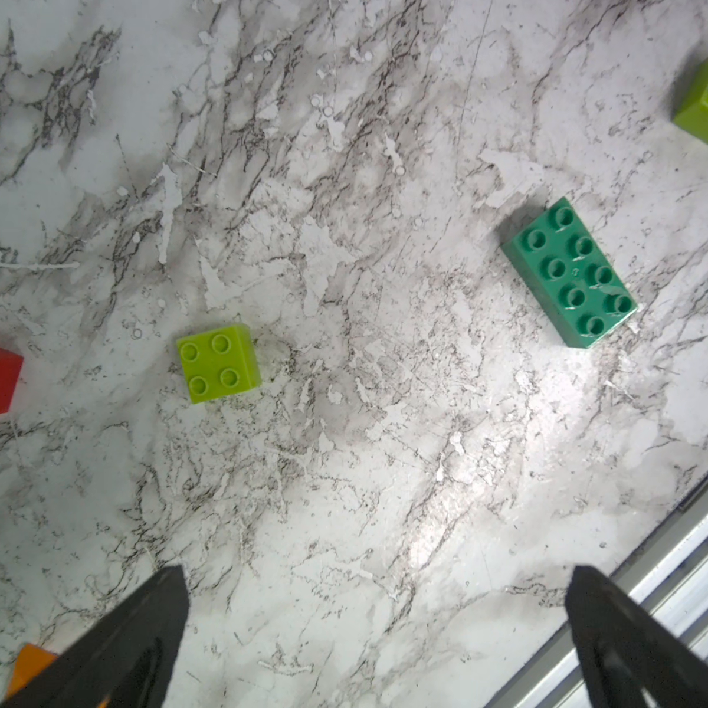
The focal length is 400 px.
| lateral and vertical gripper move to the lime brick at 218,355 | left: 74 millimetres, up: 4 millimetres |
